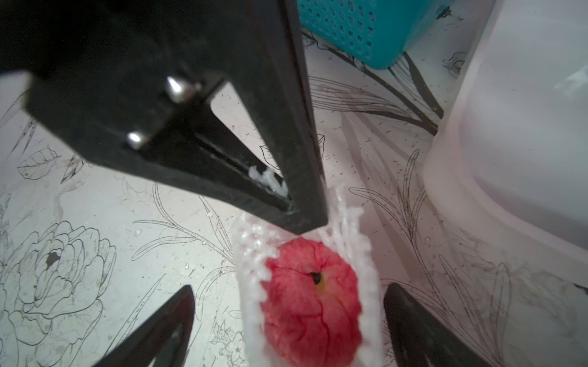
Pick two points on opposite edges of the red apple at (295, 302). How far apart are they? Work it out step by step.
True span ≈ 4.8 cm
Edges: (261, 304), (358, 301)
Apparent span = sqrt((358 - 261)^2 + (304 - 301)^2) = 97 px
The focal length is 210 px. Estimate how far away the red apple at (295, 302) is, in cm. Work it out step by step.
Distance from the camera = focal length * true span / apparent span = 210 * 4.8 / 97 = 10.4 cm
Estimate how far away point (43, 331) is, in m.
0.187
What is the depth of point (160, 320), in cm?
7.4
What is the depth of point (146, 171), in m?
0.062
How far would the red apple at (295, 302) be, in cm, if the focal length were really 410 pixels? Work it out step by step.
Distance from the camera = focal length * true span / apparent span = 410 * 4.8 / 97 = 20.3 cm
